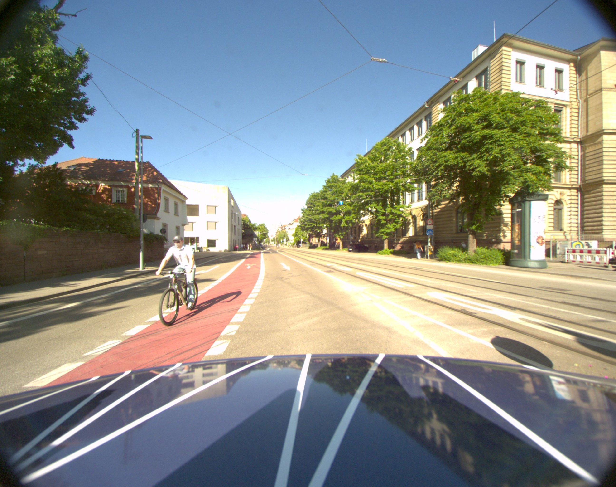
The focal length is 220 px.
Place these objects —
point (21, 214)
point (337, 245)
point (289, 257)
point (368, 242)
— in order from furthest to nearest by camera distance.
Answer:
point (337, 245) > point (368, 242) > point (289, 257) > point (21, 214)

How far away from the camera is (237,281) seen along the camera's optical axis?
33.6ft

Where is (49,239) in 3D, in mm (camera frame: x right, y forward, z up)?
(-12246, 10182, 299)

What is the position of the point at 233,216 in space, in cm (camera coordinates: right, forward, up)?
(-1858, 5308, 716)

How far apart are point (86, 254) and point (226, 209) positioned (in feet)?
112

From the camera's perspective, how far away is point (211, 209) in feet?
147

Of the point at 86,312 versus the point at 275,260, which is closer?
the point at 86,312

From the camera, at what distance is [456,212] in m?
24.0

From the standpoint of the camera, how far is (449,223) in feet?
81.2

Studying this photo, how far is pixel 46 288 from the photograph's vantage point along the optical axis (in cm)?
876

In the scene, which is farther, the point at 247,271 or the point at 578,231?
the point at 578,231

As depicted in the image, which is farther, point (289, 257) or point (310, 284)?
point (289, 257)

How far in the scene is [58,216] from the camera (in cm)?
1188

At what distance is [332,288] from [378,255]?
20.9 m

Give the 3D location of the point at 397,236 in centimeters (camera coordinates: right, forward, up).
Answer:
(1431, 3511, 154)

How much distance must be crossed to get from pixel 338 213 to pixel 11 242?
39.4 m

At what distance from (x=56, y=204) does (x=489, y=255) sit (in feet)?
88.4

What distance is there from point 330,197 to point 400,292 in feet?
115

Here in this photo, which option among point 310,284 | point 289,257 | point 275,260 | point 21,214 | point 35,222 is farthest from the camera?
point 289,257

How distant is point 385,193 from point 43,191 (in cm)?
2849

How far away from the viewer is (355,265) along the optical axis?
15.4 m

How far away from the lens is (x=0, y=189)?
10.5 m

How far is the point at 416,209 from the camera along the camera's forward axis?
1198 inches
